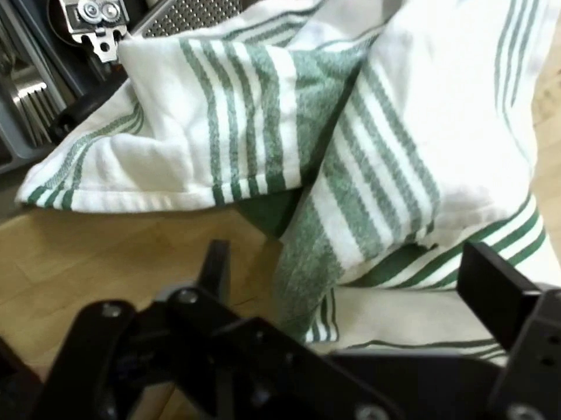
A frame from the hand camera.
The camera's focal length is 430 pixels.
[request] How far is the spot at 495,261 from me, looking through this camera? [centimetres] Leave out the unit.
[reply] 14.1
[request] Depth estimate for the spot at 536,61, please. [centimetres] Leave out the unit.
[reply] 26.5
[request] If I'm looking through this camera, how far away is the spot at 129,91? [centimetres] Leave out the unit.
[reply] 35.4
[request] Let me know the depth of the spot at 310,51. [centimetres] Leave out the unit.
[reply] 26.9
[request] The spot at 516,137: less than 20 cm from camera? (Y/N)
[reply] N
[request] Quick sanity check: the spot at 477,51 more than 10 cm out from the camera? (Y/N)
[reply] Y
